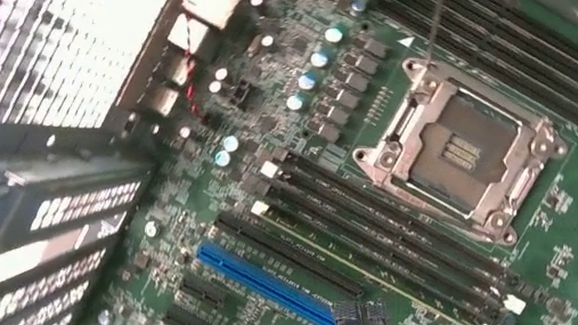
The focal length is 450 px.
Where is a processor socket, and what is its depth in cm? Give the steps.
Position in the image: (462, 154)
Edges: (395, 115), (529, 190)
Size in the image = sqrt((529 - 395)^2 + (190 - 115)^2) = 154 px
Real size ≈ 8.4 cm
Depth = focal length * real size / size in the image = 450 * 8.4 / 154 = 24.5 cm
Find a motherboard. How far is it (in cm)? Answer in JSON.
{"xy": [396, 135], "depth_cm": 24.4}
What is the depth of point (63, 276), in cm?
20.5
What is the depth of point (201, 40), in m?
0.218
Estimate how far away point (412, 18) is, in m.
0.239
